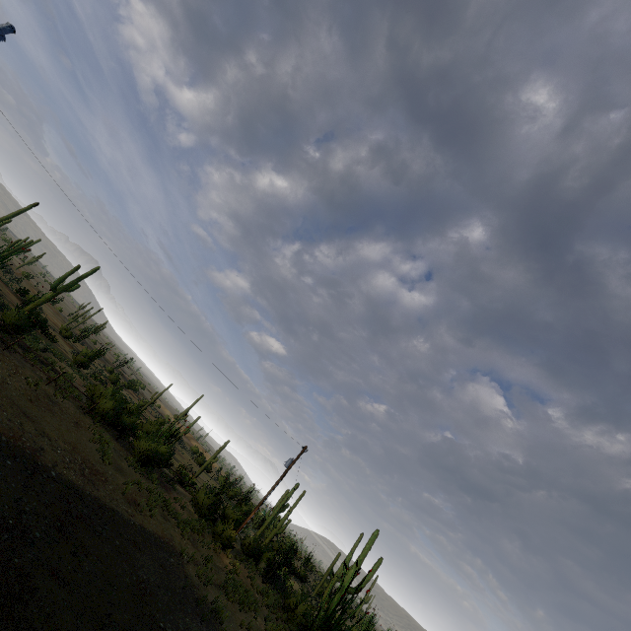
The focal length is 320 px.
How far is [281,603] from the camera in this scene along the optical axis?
2077cm

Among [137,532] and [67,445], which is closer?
[137,532]

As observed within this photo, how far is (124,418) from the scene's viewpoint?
801 inches

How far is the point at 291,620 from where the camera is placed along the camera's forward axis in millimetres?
19125

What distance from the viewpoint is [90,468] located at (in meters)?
12.8

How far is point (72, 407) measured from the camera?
54.7 ft

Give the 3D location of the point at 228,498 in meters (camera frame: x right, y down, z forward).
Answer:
(-16.12, 33.78, 58.28)

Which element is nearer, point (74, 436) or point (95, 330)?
point (74, 436)

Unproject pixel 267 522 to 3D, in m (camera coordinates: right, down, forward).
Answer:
(-4.80, 20.71, 31.64)

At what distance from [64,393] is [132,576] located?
506 inches

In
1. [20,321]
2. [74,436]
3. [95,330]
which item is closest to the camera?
[74,436]

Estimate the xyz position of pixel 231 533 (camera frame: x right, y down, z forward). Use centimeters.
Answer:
(-525, 1359, 1964)

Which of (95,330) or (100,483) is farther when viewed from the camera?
(95,330)

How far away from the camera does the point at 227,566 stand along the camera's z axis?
17.1 meters

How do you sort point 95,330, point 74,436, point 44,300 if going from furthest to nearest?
1. point 95,330
2. point 44,300
3. point 74,436

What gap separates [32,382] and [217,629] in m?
13.2

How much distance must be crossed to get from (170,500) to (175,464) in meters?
23.2

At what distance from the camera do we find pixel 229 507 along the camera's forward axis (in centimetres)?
2398

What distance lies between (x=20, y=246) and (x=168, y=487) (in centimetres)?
4973

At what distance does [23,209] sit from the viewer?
4456 centimetres

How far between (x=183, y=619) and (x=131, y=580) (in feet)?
7.61

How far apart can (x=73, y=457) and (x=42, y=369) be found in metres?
8.19

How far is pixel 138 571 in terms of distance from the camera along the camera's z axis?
932cm
